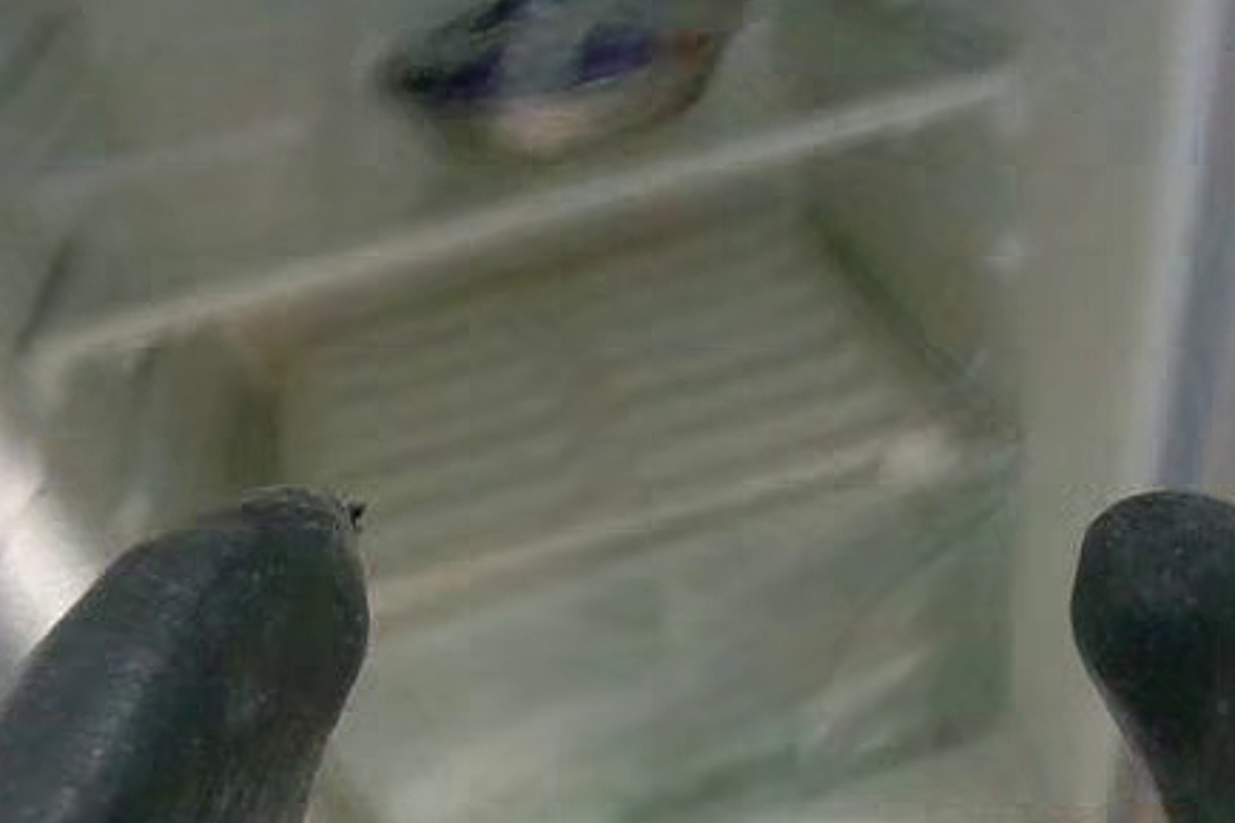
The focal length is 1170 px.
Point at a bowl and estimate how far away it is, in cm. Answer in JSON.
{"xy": [570, 49], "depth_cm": 44.3}
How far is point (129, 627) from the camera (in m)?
0.07
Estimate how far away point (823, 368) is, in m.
0.57
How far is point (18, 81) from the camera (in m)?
0.47
